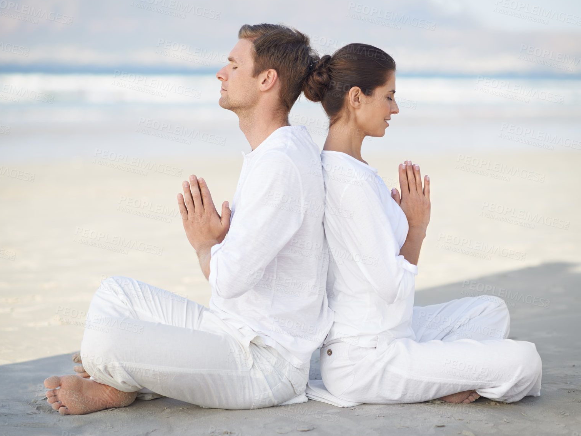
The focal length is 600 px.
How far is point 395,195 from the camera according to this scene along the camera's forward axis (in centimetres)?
335

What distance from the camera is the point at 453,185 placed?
10346mm

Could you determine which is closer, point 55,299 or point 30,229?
point 55,299

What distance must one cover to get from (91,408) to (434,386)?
1.71 metres

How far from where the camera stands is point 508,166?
482 inches

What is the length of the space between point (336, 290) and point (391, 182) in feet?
22.7

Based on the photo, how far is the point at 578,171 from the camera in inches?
455

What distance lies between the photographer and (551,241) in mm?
6955

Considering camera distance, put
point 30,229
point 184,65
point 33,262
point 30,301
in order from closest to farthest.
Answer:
point 30,301 → point 33,262 → point 30,229 → point 184,65

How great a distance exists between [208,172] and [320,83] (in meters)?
8.88

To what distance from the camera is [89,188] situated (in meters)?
10.1

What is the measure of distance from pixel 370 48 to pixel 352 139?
47cm

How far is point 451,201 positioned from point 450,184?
128 centimetres

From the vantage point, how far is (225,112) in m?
20.6

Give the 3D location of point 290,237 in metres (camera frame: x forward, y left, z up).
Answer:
(2.71, 0.00, -0.09)

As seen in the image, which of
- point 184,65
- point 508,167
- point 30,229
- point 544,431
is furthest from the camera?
point 184,65

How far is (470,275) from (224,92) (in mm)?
3709

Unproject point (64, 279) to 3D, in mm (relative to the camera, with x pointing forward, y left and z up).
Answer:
(5900, 2227, -610)

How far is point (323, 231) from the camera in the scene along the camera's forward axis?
297 cm

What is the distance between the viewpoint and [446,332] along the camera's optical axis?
334 cm

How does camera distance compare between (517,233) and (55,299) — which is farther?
(517,233)

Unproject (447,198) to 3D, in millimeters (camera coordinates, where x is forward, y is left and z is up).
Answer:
(9383, -2490, 311)

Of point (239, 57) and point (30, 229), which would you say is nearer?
point (239, 57)
